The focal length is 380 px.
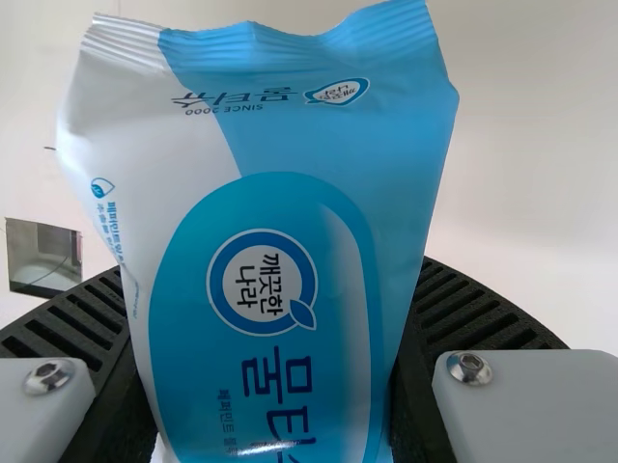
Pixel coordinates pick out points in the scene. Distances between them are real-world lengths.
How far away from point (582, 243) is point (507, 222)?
3.9cm

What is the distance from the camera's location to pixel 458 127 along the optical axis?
0.204m

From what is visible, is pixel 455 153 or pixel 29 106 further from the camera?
pixel 29 106

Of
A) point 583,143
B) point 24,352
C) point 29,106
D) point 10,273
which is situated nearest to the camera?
point 24,352

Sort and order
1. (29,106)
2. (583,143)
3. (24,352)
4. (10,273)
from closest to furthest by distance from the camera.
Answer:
(24,352), (583,143), (29,106), (10,273)

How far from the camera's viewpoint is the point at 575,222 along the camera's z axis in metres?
0.197

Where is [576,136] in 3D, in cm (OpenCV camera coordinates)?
(13.6, -4.8, 19.0)

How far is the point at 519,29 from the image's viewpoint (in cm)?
18.9

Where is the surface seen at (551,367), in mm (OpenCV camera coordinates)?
(39, 22, 61)

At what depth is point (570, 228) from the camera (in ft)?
0.648

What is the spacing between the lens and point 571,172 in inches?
7.61

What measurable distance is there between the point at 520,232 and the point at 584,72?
0.084 metres

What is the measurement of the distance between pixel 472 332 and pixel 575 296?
169 millimetres

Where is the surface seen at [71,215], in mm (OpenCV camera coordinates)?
(-172, -11, 273)

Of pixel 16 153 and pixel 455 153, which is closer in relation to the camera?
pixel 455 153

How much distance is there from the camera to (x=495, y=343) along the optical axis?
73mm

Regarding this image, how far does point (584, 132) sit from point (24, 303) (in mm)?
396

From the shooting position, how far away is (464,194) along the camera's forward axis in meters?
0.207

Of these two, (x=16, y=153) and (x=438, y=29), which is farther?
(x=16, y=153)

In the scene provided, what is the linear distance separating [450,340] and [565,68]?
0.598 feet

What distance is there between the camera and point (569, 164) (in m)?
0.193

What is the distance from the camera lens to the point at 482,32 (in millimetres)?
193

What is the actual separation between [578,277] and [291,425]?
0.195 m
